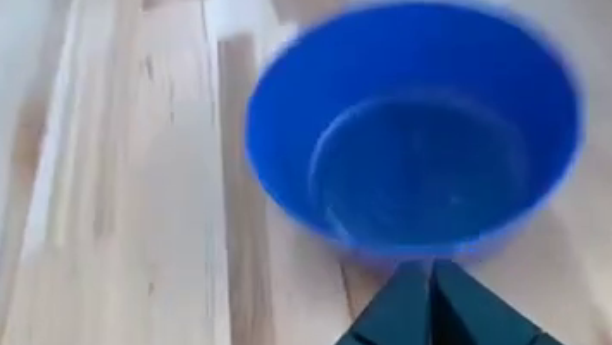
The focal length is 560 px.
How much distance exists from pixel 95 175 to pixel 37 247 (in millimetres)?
39

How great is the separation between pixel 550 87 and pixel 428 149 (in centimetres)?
5.5

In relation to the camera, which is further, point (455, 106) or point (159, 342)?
point (455, 106)

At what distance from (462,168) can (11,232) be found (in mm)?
192

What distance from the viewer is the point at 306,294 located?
0.210m

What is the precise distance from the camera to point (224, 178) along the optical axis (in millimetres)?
250

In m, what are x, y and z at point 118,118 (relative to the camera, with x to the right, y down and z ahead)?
(-0.088, -0.026, 0.285)

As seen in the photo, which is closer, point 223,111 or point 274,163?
point 274,163

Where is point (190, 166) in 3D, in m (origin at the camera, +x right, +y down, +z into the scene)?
(-0.049, -0.002, 0.258)

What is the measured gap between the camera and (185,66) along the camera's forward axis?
298 millimetres

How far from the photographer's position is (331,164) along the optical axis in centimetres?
23.8

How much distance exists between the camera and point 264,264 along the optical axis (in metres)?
0.221

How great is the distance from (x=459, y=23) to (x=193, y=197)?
13.2 cm

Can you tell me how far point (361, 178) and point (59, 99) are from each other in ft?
0.542

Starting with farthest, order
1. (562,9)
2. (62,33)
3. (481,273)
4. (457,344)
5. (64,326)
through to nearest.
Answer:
(62,33)
(562,9)
(64,326)
(481,273)
(457,344)

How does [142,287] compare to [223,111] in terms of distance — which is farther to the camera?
[223,111]

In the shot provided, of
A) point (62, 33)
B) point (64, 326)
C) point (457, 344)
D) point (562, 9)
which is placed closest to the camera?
point (457, 344)

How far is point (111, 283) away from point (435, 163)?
0.450 feet

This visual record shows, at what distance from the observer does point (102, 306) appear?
226 millimetres

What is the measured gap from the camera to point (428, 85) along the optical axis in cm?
24.3

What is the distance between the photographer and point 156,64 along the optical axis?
0.303 meters

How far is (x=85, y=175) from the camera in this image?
268mm

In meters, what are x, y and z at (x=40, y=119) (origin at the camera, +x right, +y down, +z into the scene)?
(-0.127, -0.025, 0.295)
